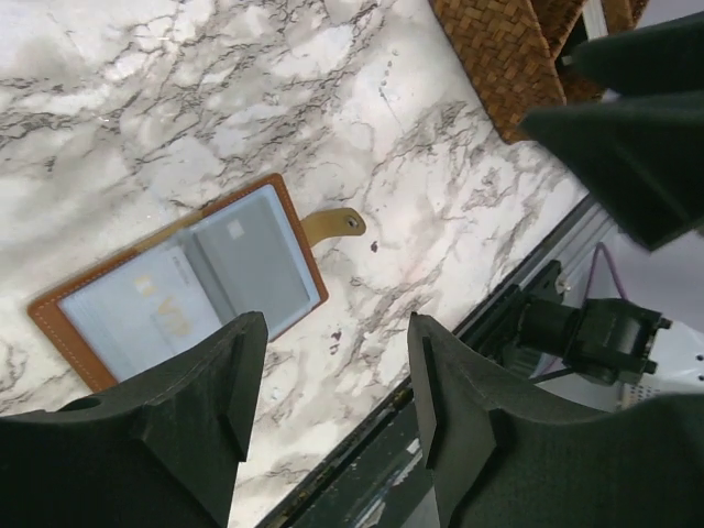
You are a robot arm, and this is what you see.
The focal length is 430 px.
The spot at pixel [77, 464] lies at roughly 5.1 centimetres from the camera.
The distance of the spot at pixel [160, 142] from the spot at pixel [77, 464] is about 22.3 centimetres.
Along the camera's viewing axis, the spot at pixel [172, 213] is 25.0 centimetres out.
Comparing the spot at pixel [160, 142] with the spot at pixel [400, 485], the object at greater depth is the spot at pixel [400, 485].
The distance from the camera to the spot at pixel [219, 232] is 25.9 centimetres.
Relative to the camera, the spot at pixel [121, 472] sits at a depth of 5.9 centimetres.
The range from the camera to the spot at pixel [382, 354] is 39.1 centimetres.
